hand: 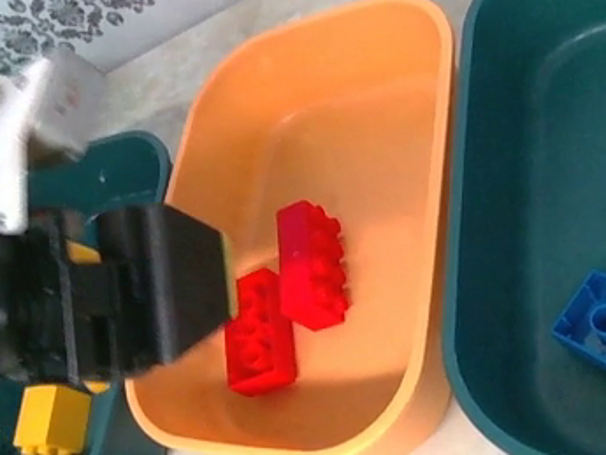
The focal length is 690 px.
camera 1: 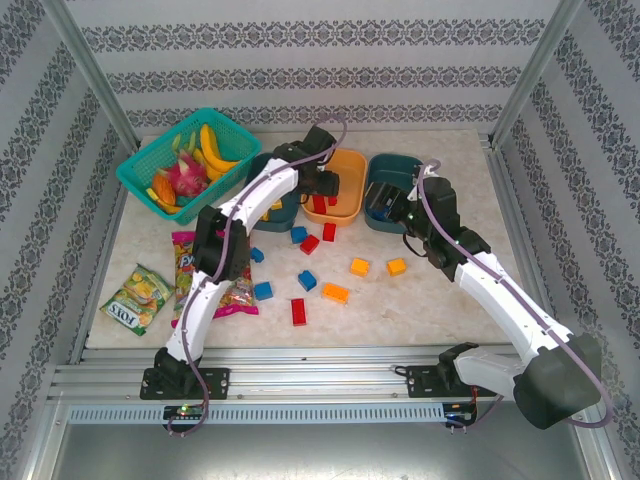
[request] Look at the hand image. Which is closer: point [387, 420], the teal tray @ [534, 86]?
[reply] Point [387, 420]
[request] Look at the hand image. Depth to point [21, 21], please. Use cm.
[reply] 57.3 centimeters
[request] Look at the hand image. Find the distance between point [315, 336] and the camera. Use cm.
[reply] 37.7 centimeters
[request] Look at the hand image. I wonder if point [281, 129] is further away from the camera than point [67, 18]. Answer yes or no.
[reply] No
